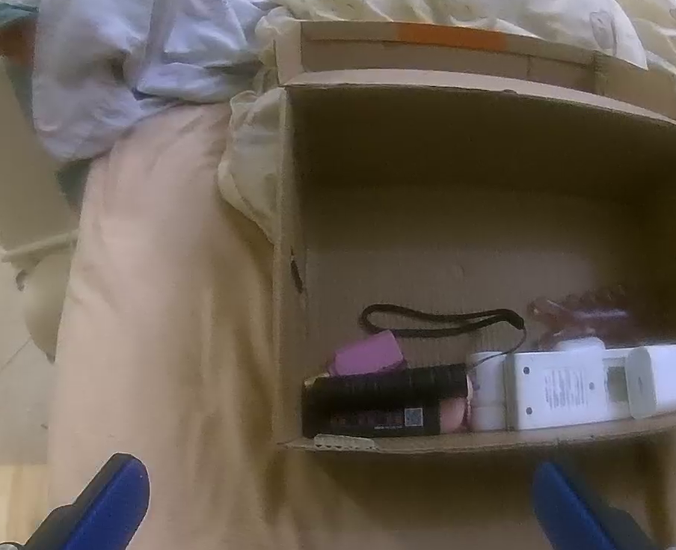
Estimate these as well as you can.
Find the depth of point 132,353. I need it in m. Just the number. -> 0.302
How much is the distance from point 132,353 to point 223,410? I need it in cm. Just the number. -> 8.6
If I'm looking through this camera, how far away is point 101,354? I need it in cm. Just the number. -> 30.2
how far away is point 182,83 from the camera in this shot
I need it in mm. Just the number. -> 507
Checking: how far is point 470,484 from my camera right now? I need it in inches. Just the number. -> 9.4
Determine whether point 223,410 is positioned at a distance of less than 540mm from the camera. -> Yep
